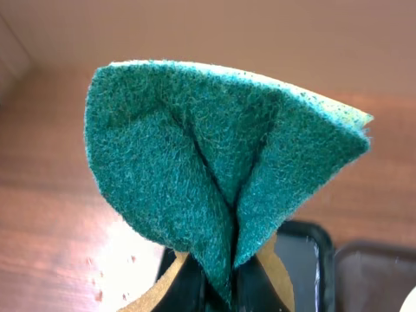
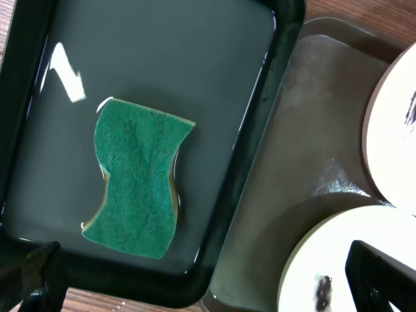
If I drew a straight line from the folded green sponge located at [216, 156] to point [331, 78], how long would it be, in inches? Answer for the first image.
18.4 in

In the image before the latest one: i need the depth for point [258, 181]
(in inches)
2.8 in

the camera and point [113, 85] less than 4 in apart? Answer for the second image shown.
no

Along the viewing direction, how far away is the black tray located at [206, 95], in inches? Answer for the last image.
9.5 in

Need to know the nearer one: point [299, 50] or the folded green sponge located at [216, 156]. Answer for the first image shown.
the folded green sponge located at [216, 156]

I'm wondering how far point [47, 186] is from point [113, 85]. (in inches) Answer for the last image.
4.0 in

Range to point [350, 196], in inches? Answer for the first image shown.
14.8 in

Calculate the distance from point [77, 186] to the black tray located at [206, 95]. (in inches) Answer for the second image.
5.3 in

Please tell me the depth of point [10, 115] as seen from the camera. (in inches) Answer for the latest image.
8.0 in

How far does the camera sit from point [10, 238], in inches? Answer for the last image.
9.2 in

